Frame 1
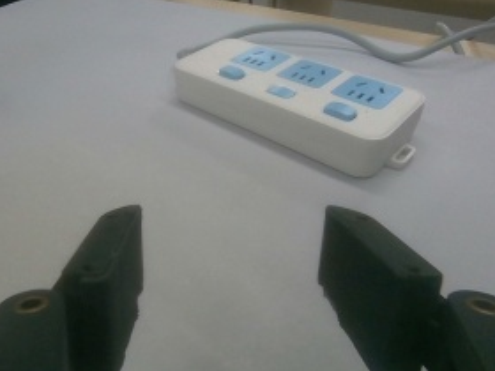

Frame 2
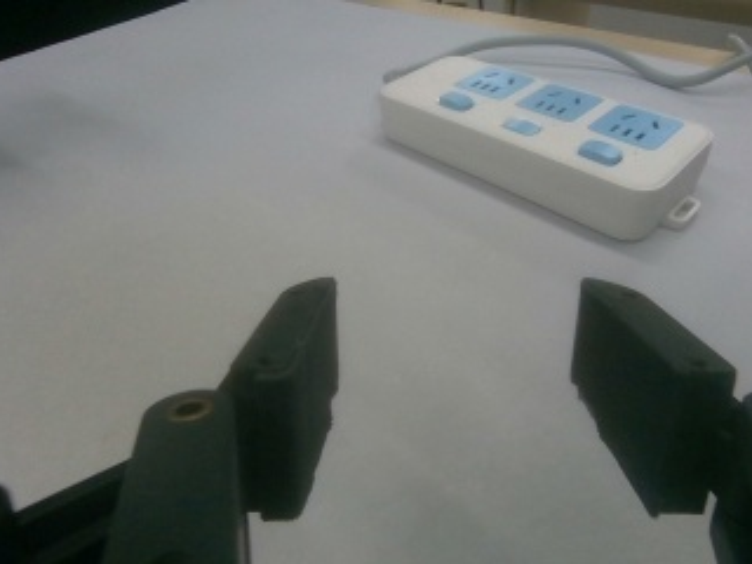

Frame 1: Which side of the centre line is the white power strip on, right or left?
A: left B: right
B
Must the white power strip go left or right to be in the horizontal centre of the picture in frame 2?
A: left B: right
A
